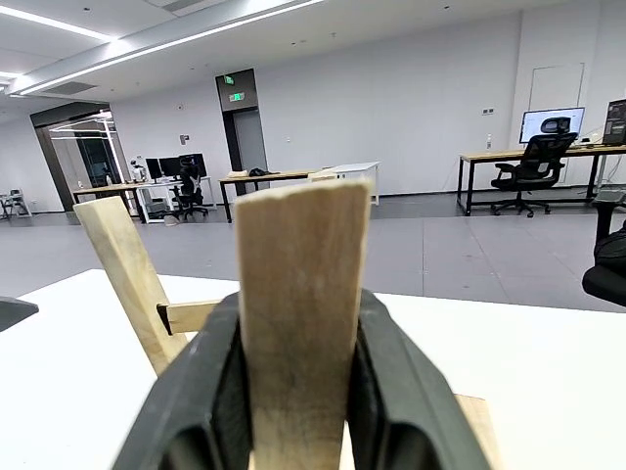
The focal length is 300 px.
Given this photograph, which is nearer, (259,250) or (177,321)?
(259,250)

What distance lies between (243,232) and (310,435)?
0.053 m

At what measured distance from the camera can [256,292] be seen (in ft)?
0.204

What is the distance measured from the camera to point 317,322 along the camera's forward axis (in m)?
0.064

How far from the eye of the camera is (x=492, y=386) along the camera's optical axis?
0.267 meters

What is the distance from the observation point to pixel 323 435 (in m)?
0.074

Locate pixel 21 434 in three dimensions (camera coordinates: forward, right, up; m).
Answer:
(0.282, -0.283, -0.172)

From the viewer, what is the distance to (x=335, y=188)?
0.057 meters

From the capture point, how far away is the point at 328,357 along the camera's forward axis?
2.59 inches

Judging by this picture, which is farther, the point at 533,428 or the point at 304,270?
the point at 533,428

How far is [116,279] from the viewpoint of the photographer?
185 millimetres

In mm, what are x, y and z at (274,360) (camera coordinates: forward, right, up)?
(66, -8, -23)

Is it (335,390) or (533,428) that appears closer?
(335,390)

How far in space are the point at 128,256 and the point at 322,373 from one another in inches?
6.68

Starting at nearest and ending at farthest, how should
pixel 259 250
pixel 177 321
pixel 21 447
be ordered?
pixel 259 250
pixel 177 321
pixel 21 447

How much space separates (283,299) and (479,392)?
0.276 meters

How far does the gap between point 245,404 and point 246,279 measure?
0.099ft

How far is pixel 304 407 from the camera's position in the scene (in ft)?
0.231

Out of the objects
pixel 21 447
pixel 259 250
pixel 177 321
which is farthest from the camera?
pixel 21 447

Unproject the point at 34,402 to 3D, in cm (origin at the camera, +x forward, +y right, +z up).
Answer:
(32.0, -30.2, -15.8)

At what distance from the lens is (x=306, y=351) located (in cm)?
6.6
